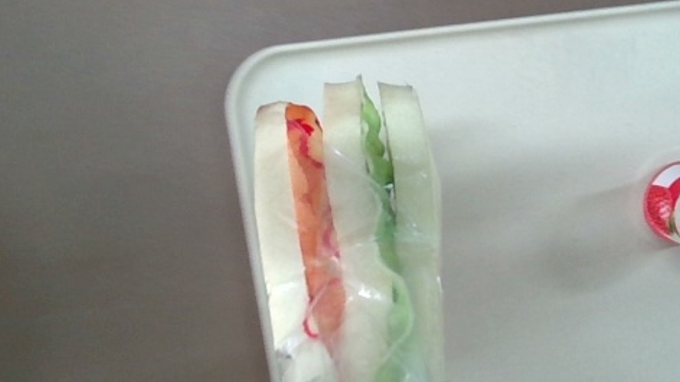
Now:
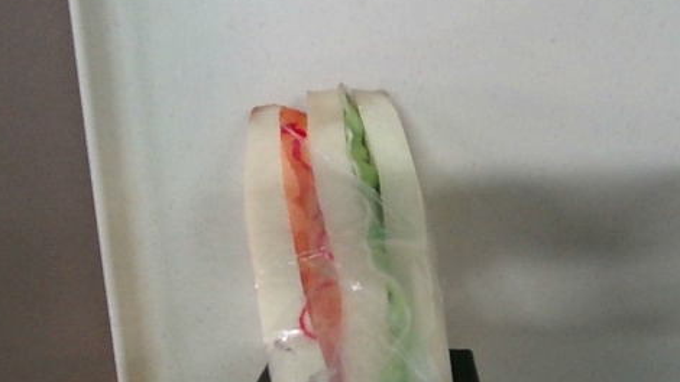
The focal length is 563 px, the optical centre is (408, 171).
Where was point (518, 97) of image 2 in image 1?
[495, 161]
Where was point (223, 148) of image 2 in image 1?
hidden
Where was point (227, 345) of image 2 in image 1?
hidden
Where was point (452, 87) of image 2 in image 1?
[456, 157]
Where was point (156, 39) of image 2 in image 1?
hidden
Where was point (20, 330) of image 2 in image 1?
[199, 320]
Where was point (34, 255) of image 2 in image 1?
[206, 273]
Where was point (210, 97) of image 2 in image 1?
hidden
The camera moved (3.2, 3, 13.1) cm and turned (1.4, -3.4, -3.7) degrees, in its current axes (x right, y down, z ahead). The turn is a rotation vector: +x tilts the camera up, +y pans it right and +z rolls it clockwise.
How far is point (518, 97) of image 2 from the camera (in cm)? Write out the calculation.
Match in image 1: (495, 161)
Lens distortion: small
Corrected for the turn = (495, 161) rotated by (-1.4, 3.4, 3.7) degrees = (530, 182)
Disparity in y = 182 - 97 = 85 px
Pixels from centre = 182 - 171 = 11 px
Depth = (focal length * move down - pixels from centre * move ahead) / disparity = (563 * 3 - 11 * 13.1) / 85 = (1689 - 144.1) / 85 = 1544.9 / 85 = 18.2 cm
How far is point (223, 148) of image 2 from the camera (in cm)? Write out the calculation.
Match in image 1: hidden, so can't triangulate
Estimated depth ≈ 19.0 cm
